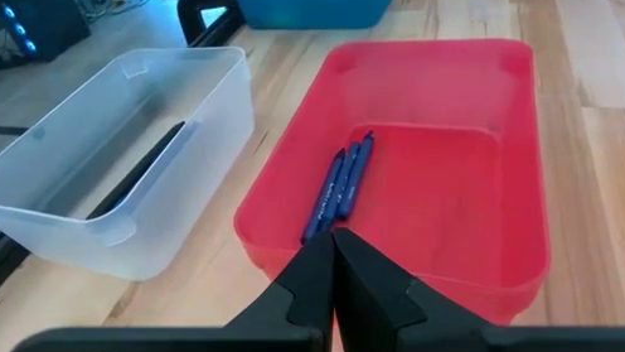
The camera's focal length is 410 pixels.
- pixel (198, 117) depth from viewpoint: 26.3 cm
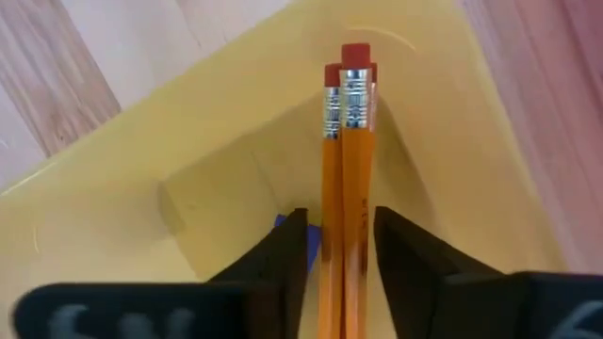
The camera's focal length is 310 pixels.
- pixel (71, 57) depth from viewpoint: 12.1 cm
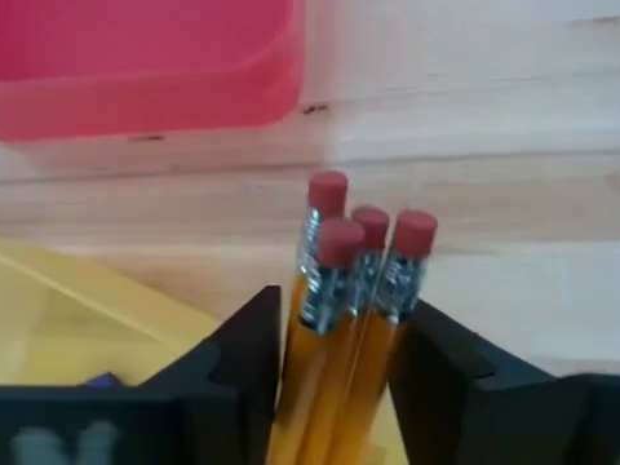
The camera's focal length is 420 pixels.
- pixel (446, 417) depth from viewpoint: 7.3 cm
